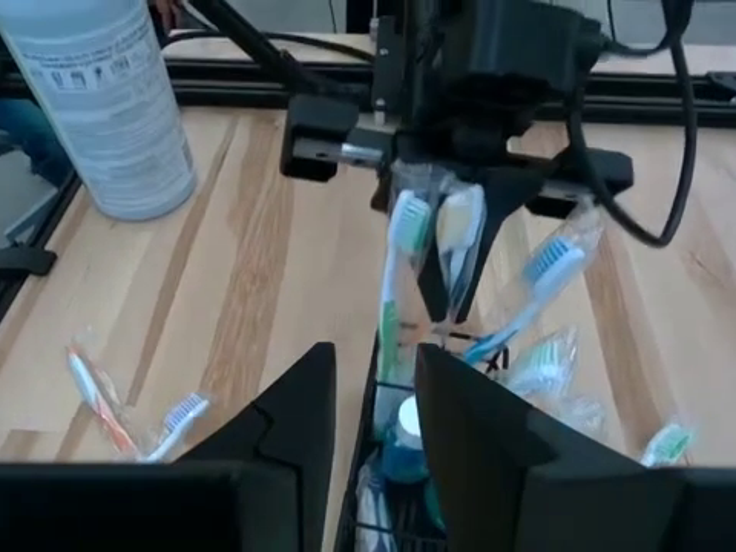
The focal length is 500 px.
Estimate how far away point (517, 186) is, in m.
0.246
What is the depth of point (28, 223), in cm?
156.7
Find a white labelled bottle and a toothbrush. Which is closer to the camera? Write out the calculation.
White labelled bottle: pixel (85, 48), depth: about 35.3 cm
Toothbrush: pixel (558, 261), depth: about 21.1 cm
Compare the depths: 21.1 < 35.3
Closer: toothbrush
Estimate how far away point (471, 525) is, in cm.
7.4
